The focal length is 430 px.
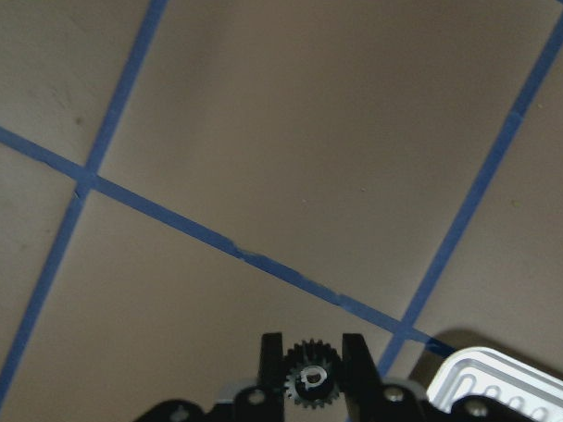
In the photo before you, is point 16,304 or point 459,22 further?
point 16,304

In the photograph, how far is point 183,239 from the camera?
29.5 cm

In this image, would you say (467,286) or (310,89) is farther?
(467,286)

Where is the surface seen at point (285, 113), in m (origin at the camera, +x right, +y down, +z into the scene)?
(0.003, -0.064, 0.281)

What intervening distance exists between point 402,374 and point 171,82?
0.257m

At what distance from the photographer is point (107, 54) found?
0.275 m

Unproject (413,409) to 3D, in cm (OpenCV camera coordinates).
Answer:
(3.3, 5.0, 10.8)

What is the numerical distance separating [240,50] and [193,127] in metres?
0.058

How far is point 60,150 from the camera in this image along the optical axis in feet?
0.938

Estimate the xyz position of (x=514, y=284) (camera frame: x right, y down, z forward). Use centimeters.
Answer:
(16.1, 5.1, 29.9)

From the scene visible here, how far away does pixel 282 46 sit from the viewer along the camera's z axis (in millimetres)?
274

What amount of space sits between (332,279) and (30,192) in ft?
0.705

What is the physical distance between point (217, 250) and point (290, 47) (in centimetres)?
14.2

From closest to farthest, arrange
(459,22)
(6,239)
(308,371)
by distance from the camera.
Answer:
(308,371), (459,22), (6,239)

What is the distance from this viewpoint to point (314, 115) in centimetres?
28.1

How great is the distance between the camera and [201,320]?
0.305 meters

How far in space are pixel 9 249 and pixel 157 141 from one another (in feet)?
0.426

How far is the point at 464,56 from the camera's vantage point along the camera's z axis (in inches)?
10.79

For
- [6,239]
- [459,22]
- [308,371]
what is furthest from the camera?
[6,239]

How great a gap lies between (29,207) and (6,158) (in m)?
0.036

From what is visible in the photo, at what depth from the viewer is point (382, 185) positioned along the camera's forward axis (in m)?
0.288

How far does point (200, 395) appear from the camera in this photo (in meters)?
0.315
